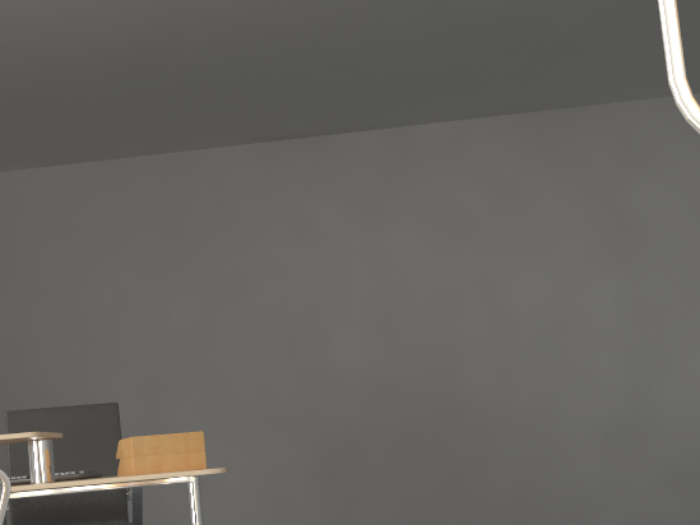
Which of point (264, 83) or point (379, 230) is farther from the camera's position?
point (379, 230)

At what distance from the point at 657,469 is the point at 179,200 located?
3789mm

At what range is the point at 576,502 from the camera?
775 cm

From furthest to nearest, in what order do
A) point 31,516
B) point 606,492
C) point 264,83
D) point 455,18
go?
point 606,492 → point 264,83 → point 455,18 → point 31,516

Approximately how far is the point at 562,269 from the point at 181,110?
2.85 meters

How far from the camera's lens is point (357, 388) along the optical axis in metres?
7.87

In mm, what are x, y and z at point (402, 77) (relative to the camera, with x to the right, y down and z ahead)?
(311, -1130, 7103)

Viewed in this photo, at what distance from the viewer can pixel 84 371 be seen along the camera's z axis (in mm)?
7883

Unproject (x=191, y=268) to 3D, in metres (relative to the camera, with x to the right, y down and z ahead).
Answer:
(-1.12, 0.04, 8.01)

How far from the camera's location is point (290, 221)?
8.07m

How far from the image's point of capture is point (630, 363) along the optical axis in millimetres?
7916

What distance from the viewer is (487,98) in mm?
7760

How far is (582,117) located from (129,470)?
219 inches

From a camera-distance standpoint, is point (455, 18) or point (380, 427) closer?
point (455, 18)

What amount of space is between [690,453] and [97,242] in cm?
435

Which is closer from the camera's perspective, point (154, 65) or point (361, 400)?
point (154, 65)

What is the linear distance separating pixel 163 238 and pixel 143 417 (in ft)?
4.21

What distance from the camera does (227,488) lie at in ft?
25.4

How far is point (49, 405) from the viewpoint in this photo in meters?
7.84

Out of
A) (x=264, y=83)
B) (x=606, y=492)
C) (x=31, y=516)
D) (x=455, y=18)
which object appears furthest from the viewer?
(x=606, y=492)

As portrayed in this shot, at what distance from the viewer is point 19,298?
7962mm

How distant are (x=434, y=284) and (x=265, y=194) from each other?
1.35 meters

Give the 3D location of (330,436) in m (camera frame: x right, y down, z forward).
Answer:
(-0.13, 1.21, 7.82)
